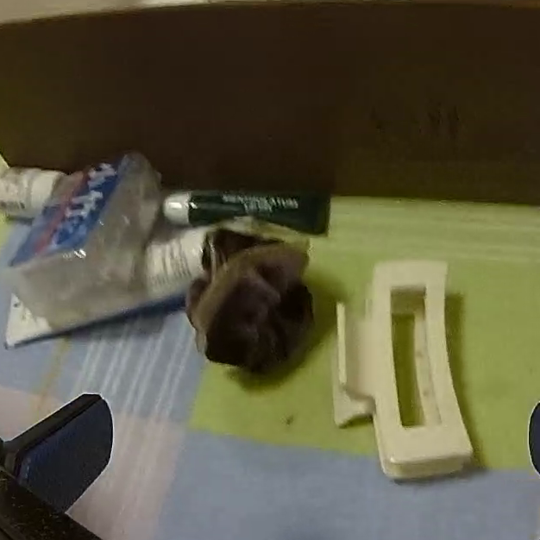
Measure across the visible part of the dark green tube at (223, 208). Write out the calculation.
Physical size ≈ 8.1 cm
Edge pixels: (164, 205), (329, 215)
Size in pixels = sqrt((329 - 164)^2 + (215 - 205)^2) = 165 px
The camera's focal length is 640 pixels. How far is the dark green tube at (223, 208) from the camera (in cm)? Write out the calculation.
Distance from the camera = focal length * physical size / size in pixels = 640 * 8.1 / 165 = 31.4 cm
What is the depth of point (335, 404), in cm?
25.3
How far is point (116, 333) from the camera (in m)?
0.293
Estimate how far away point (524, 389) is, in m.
0.248
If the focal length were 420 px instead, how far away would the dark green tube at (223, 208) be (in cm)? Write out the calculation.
Distance from the camera = focal length * physical size / size in pixels = 420 * 8.1 / 165 = 20.6 cm
